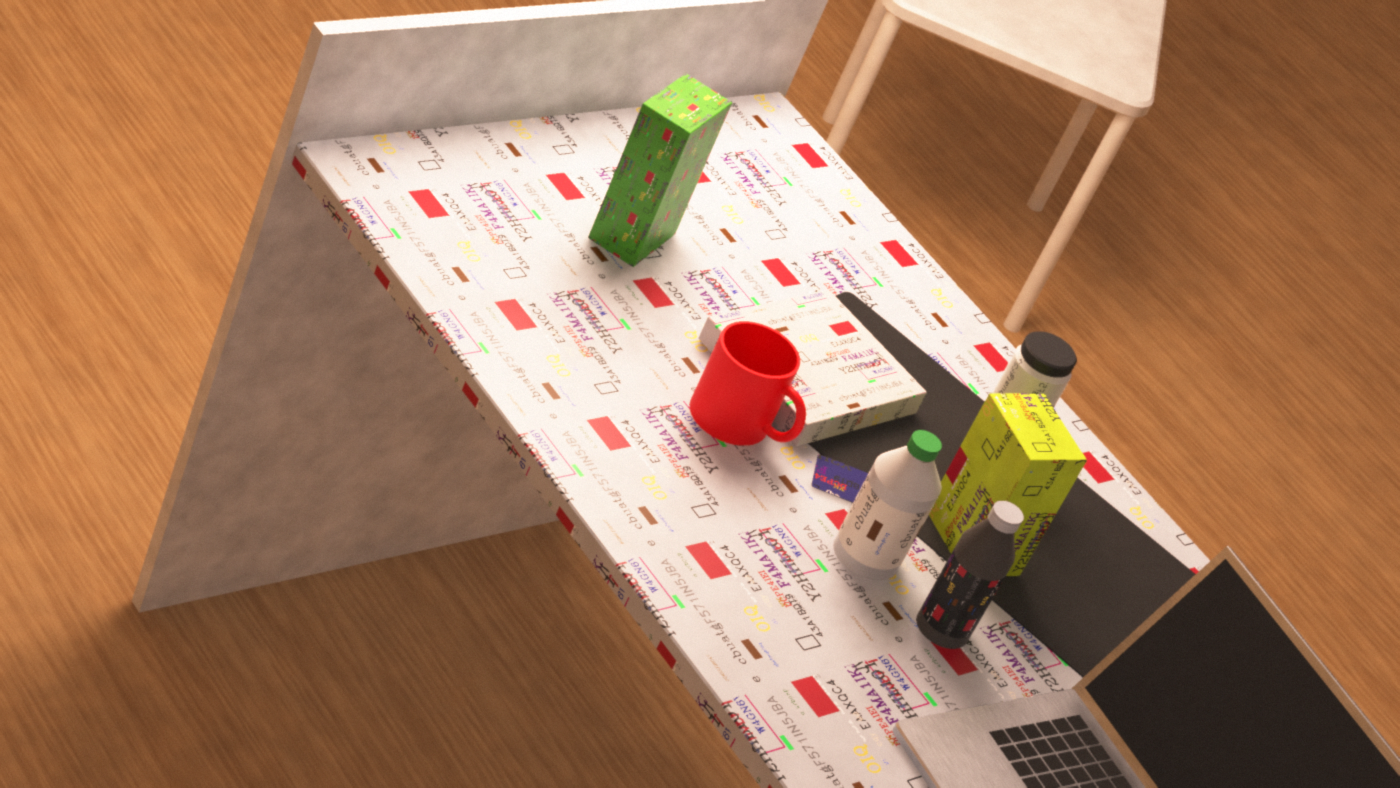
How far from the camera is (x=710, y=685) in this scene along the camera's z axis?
2.470m

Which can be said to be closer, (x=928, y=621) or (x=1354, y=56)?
(x=928, y=621)

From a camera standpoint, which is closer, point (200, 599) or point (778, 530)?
point (778, 530)

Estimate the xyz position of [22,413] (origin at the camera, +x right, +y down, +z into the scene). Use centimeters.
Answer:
(-85.1, 2.4, 347.0)

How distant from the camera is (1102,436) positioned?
4264 mm

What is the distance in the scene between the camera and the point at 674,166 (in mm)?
2833

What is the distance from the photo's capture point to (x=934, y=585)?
2.614m

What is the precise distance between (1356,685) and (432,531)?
4.613 ft

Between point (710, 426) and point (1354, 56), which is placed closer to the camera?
point (710, 426)

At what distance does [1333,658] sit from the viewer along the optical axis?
4040 mm

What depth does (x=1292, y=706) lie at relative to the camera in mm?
2490

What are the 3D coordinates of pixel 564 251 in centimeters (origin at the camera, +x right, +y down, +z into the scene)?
(-14.2, -14.9, 289.2)

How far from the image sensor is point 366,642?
3377mm

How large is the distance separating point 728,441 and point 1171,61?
2790mm

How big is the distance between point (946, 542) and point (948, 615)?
151 mm

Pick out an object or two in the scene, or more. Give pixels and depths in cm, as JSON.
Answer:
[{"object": "box", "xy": [1009, 469], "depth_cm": 264.5}, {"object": "mug", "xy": [748, 385], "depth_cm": 269.8}]

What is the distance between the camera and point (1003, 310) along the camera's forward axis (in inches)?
174.60

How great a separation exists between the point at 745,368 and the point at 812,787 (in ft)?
1.516
